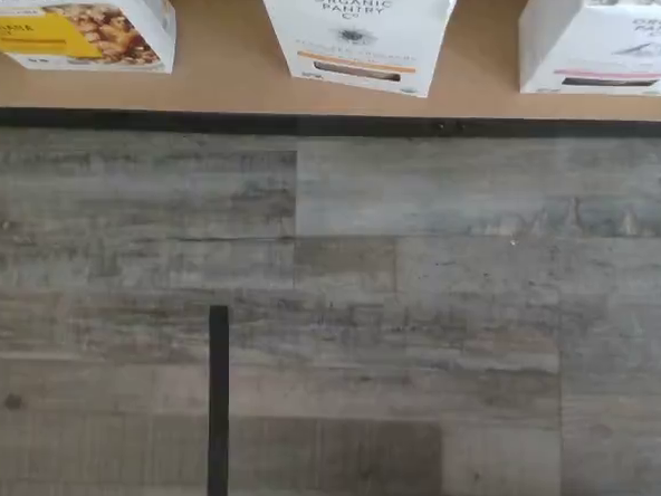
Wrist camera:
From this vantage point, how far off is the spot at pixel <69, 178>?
26.2 inches
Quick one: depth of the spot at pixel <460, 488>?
24.0 inches
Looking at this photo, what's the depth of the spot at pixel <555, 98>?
22.3 inches
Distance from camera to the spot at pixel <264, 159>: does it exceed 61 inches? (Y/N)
N
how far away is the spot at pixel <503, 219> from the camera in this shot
24.9 inches
